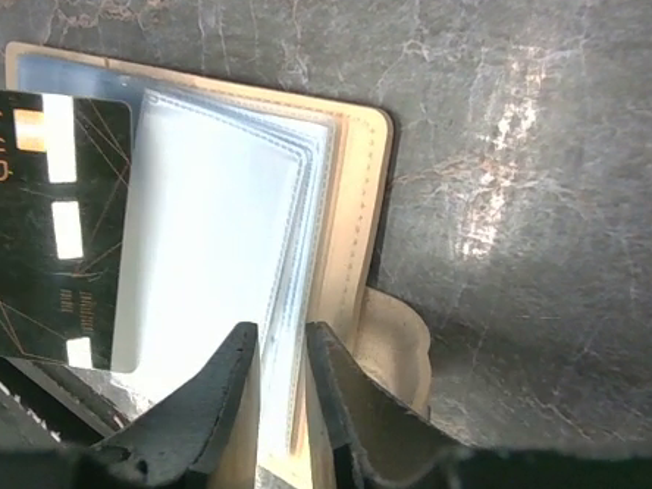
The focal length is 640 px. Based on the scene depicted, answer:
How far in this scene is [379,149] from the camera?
0.14 metres

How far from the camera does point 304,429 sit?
16.9cm

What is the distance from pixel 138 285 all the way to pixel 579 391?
0.13 metres

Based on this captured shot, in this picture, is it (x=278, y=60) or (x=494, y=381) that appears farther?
(x=278, y=60)

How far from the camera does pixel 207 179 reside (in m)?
0.17

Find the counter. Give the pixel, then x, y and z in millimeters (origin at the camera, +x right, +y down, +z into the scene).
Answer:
(623,128), at (52, -20, 114)

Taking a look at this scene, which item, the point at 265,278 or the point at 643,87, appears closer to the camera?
the point at 643,87

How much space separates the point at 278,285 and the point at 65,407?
0.517 feet

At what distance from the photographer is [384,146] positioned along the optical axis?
0.14 m

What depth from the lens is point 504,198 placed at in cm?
12.9

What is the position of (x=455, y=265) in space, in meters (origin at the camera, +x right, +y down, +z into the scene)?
(0.028, 0.004, 0.137)

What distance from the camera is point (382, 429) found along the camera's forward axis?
83 mm

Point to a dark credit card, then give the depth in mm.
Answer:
(43, 223), 175 mm

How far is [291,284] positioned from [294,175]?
0.03m

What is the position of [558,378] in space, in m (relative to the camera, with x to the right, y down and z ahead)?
(0.046, 0.027, 0.128)

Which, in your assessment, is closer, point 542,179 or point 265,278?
point 542,179

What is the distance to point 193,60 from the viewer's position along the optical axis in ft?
0.57

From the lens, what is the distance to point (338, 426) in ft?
0.28

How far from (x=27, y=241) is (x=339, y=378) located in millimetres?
115
